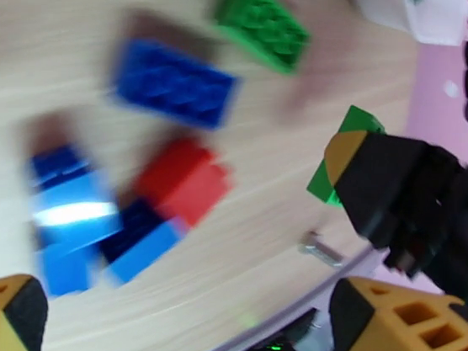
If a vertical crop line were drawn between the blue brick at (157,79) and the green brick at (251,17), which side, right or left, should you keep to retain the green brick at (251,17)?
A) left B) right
B)

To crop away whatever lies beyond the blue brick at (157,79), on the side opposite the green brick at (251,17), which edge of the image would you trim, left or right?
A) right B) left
B)

